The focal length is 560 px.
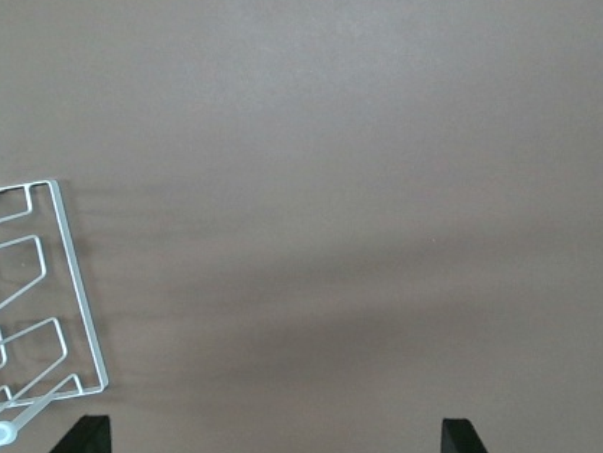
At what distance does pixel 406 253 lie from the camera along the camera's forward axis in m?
0.550

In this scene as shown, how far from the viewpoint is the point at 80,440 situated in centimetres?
14.3

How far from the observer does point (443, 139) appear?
52.8 centimetres

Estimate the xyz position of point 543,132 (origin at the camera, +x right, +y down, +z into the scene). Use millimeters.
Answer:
(229, -89, 520)

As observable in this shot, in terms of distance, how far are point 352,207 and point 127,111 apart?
0.238 metres

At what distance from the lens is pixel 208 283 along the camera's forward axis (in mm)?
570

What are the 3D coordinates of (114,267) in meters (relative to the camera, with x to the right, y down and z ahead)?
(-0.190, 0.042, 0.574)

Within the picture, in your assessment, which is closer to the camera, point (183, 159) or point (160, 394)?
point (183, 159)

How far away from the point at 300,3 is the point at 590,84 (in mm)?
280

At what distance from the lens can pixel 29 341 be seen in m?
0.595

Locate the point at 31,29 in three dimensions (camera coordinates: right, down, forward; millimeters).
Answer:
(-260, -190, 537)

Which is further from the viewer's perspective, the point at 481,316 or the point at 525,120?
the point at 481,316

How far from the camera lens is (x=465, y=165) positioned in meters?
0.531

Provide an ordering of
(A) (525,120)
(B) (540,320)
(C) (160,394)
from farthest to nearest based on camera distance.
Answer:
(C) (160,394), (B) (540,320), (A) (525,120)

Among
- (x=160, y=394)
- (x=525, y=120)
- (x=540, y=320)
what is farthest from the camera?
(x=160, y=394)

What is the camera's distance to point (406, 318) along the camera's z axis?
56.2 centimetres

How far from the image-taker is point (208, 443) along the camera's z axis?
60.2 cm

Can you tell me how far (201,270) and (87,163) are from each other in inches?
6.09

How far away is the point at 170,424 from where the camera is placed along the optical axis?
1.972 ft

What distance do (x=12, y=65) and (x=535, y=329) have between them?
1.897ft

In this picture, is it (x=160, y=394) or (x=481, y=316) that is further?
(x=160, y=394)

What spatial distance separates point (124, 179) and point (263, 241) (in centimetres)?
15.0

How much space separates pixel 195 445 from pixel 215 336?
0.125 meters
